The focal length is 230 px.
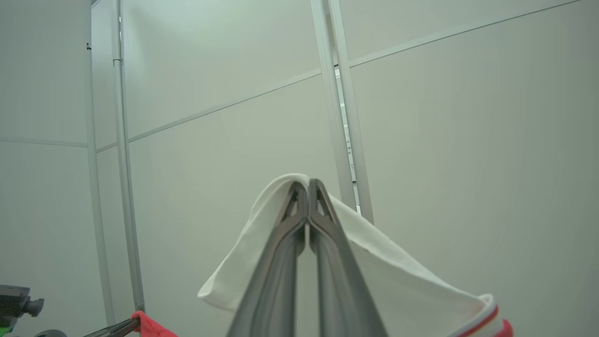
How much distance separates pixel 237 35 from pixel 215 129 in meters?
0.309

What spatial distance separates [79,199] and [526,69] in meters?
1.477

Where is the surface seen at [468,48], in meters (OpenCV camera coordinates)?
(0.381, -0.269, 0.506)

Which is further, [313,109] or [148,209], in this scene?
[148,209]

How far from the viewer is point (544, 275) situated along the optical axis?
0.457 metres

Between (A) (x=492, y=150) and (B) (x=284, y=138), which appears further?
(B) (x=284, y=138)

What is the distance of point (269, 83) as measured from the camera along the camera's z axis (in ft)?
2.260

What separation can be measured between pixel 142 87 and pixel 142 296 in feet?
2.707

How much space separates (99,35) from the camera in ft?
3.134

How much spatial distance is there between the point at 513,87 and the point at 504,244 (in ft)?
1.116

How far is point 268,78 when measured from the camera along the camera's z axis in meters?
0.690

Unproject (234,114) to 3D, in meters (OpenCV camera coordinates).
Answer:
(-0.207, -0.171, 0.732)

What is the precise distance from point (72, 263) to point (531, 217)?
1435 millimetres

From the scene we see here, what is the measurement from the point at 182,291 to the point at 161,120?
2.060 ft

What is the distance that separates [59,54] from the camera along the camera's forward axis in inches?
33.75

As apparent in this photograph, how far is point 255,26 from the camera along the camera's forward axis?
0.703m

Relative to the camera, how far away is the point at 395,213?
1.857 feet

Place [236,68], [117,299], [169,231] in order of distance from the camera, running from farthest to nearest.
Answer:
[117,299]
[169,231]
[236,68]

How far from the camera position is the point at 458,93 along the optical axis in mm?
515

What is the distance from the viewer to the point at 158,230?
84.6 centimetres

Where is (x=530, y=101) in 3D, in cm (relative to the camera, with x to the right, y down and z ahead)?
(48.7, -14.1, 46.5)

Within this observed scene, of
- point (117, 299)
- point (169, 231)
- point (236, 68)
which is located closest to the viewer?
point (236, 68)

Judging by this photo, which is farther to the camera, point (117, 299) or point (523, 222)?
point (117, 299)
